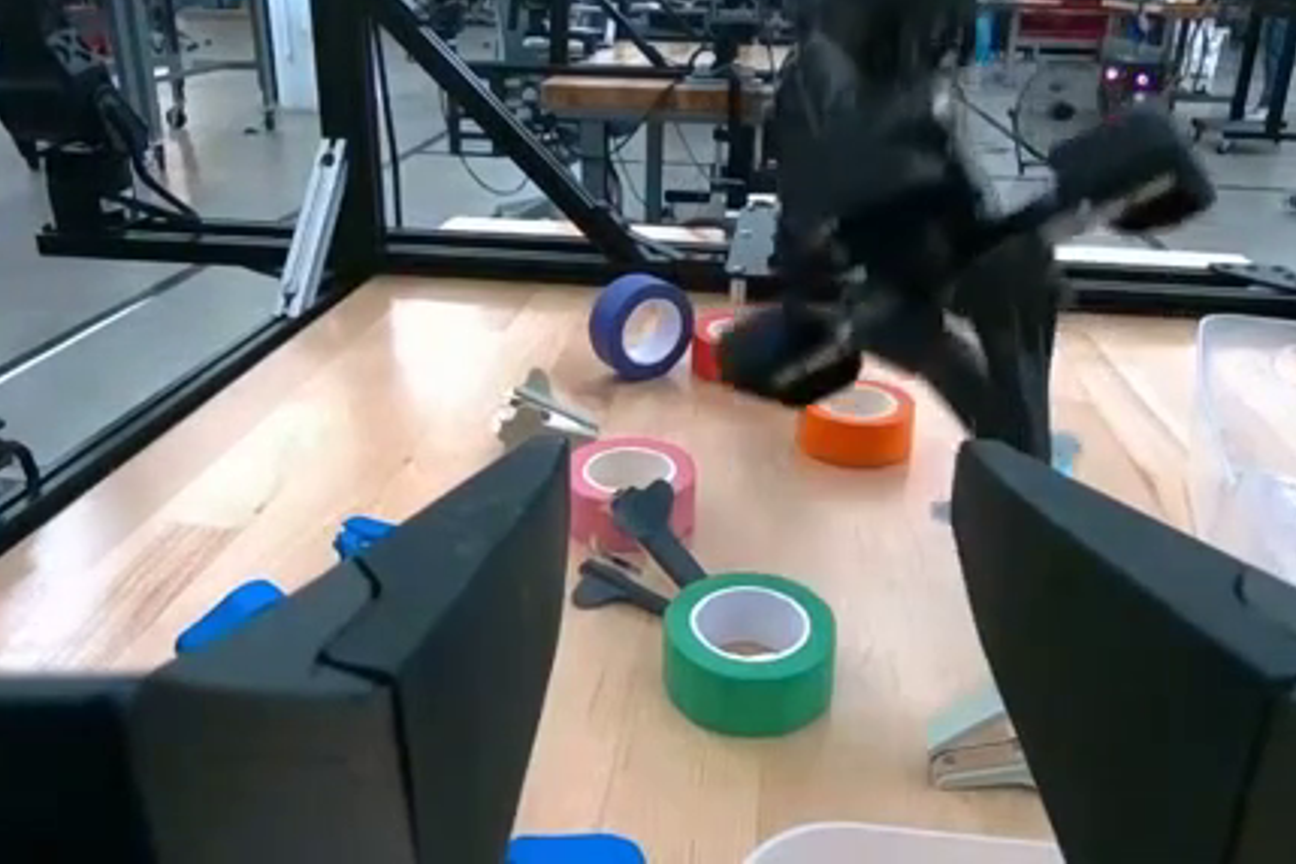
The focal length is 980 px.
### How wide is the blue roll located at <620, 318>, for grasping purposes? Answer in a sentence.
The true width of the blue roll located at <620, 318> is 6 centimeters.

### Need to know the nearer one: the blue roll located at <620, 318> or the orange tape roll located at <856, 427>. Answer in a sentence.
Between the blue roll located at <620, 318> and the orange tape roll located at <856, 427>, the one closer to the camera is the orange tape roll.

